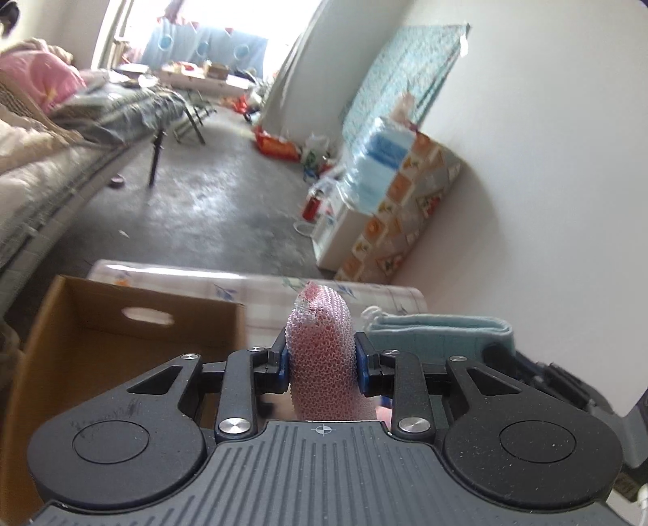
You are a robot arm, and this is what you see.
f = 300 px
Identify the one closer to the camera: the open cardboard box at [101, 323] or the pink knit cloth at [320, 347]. the pink knit cloth
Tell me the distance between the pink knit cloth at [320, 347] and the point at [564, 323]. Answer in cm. 70 centimetres
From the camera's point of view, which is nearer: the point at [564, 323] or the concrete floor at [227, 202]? the point at [564, 323]
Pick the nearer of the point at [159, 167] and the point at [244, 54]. the point at [159, 167]
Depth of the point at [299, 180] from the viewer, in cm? 215 centimetres
